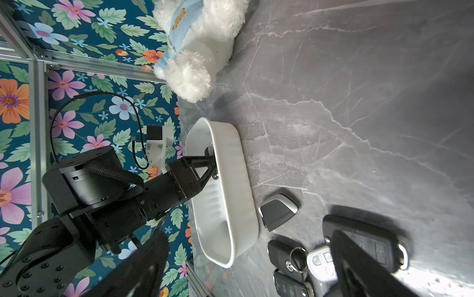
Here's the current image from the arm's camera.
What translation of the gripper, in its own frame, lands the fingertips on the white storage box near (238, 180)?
Move 0.8 cm to the left, 8.8 cm down and 16.5 cm forward.
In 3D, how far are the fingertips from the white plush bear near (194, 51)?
roughly 22.4 cm
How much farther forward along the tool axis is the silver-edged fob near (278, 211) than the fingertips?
Estimated 11.1 cm.
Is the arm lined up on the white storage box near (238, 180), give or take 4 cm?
no
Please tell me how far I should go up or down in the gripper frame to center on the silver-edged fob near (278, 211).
The up/down offset of the silver-edged fob near (278, 211) from the tool axis, in the gripper's own frame, is 9.6 cm down.
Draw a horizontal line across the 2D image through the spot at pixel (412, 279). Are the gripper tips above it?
Yes.
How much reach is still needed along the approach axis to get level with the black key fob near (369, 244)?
3.4 cm ahead.
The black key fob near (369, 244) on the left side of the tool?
no
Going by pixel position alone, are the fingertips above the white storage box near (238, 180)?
No.
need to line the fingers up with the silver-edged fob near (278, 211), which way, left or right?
Hmm, right.
